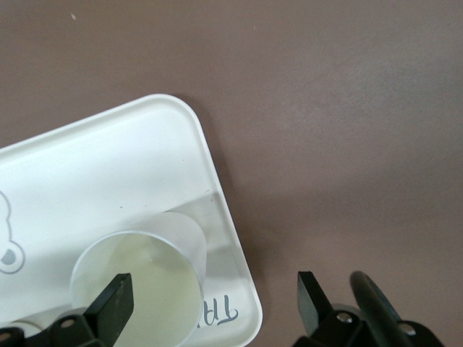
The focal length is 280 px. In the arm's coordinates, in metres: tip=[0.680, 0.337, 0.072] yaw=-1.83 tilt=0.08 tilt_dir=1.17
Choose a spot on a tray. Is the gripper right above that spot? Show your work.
Tray: pixel (77, 182)
Spot straight below the gripper: (226, 237)
Gap right in the picture ~ -0.125 m
Gap up in the picture ~ 0.047 m
Picture right, in the arm's axes = (cos(yaw), sin(yaw)) = (cos(-1.83), sin(-1.83)) = (-0.256, -0.967)
Picture up, in the arm's axes = (-sin(yaw), cos(yaw)) = (0.967, -0.256)
Move = gap right * picture right + gap up * picture up = -0.125 * (-0.256, -0.967) + 0.047 * (0.967, -0.256) = (0.077, 0.109) m
New position = tip + move = (0.680, 0.337) + (0.077, 0.109) = (0.757, 0.446) m
Length of the move = sqrt(0.077**2 + 0.109**2) = 0.133 m
Lined up (within 0.02 m)? 0.133 >= 0.02, so no
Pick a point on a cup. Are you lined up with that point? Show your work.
Cup: pixel (163, 251)
Spot straight below the gripper: (226, 237)
Gap right in the picture ~ -0.052 m
Gap up in the picture ~ -0.010 m
Picture right, in the arm's axes = (cos(yaw), sin(yaw)) = (cos(-1.83), sin(-1.83)) = (-0.256, -0.967)
Picture up, in the arm's axes = (-sin(yaw), cos(yaw)) = (0.967, -0.256)
Move = gap right * picture right + gap up * picture up = -0.052 * (-0.256, -0.967) + (-0.010) * (0.967, -0.256) = (0.004, 0.053) m
New position = tip + move = (0.680, 0.337) + (0.004, 0.053) = (0.684, 0.390) m
Length of the move = sqrt(0.004**2 + 0.053**2) = 0.053 m
Lined up (within 0.02 m)? 0.053 >= 0.02, so no
